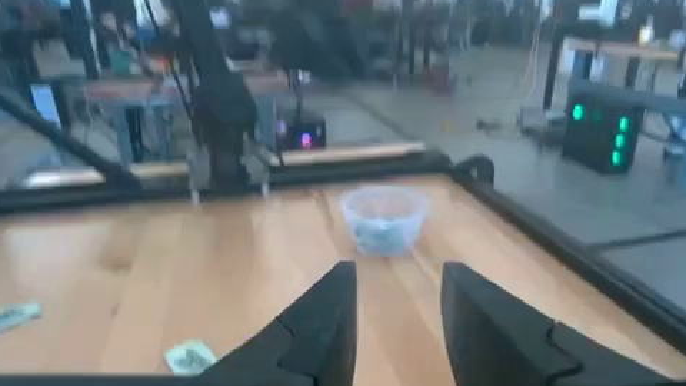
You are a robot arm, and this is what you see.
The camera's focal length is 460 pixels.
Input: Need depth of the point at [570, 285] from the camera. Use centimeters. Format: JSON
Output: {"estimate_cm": 47.9}
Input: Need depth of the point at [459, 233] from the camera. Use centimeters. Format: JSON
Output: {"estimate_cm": 60.1}
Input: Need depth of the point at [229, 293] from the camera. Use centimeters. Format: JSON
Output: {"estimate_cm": 48.0}
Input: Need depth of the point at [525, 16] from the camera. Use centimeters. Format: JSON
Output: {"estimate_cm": 469.2}
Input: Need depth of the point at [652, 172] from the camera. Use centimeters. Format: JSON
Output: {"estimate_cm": 356.2}
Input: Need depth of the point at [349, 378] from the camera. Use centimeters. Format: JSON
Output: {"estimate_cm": 8.9}
